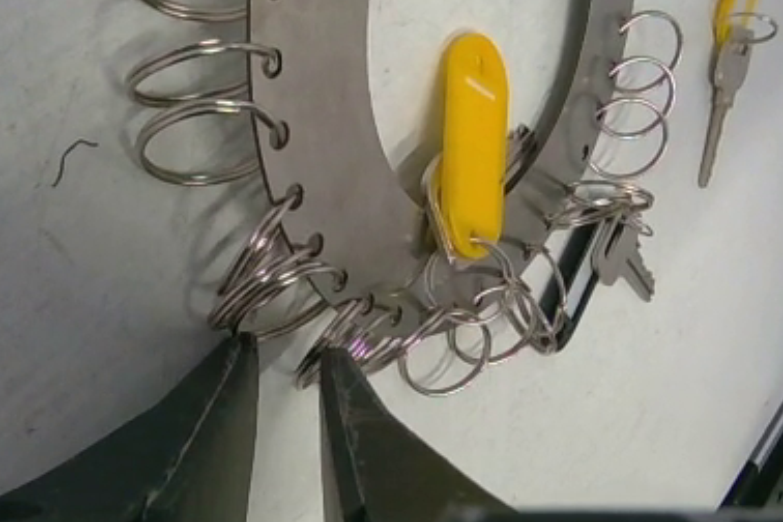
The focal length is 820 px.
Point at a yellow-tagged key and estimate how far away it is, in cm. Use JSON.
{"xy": [473, 164], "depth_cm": 17.2}
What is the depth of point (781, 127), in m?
0.321
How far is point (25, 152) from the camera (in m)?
0.116
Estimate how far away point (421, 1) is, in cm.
16.5
